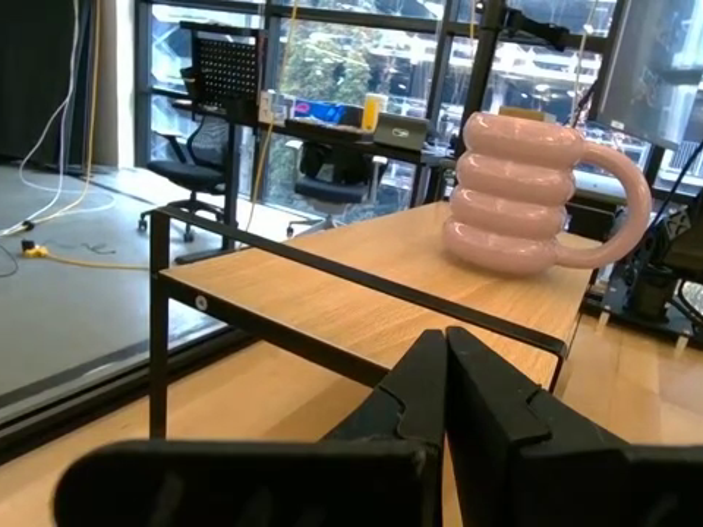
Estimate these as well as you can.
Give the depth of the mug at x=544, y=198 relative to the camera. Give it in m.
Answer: 0.297
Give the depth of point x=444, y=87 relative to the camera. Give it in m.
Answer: 2.984
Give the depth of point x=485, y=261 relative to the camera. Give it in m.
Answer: 0.314
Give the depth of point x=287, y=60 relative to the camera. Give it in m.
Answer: 3.330
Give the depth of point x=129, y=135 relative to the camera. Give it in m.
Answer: 3.625
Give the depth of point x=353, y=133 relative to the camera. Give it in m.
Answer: 1.867
